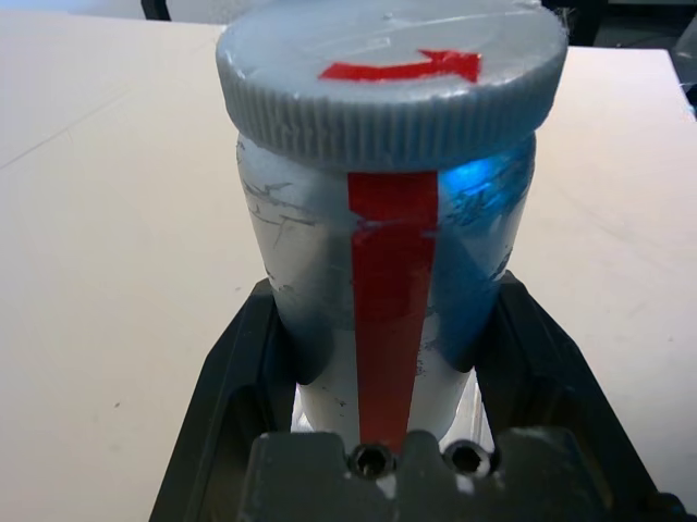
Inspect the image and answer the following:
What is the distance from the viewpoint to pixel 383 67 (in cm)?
5.5

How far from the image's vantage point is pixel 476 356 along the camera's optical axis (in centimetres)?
10.0

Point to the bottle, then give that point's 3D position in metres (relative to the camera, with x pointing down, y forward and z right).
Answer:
(388, 216), at (-0.006, 0.060, 0.005)

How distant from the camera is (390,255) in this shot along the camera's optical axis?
65 millimetres

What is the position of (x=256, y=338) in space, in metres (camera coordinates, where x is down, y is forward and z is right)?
(0.015, 0.086, -0.019)

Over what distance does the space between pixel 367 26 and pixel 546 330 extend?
0.063m

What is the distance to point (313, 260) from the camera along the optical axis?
70 millimetres

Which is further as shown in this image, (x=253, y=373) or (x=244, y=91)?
(x=253, y=373)

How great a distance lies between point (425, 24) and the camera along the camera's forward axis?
64mm

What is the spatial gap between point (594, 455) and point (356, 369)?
0.141 ft

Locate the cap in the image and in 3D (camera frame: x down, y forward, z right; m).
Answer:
(392, 77), at (-0.023, 0.053, 0.005)

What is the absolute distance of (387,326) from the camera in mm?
77

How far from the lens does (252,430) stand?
8.2 centimetres

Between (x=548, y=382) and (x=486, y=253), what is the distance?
2.6 centimetres

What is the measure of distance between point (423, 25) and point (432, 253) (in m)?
0.034

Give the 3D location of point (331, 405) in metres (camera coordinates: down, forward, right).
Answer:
(0.033, 0.101, -0.004)

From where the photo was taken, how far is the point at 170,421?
0.588 ft

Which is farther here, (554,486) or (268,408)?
(268,408)
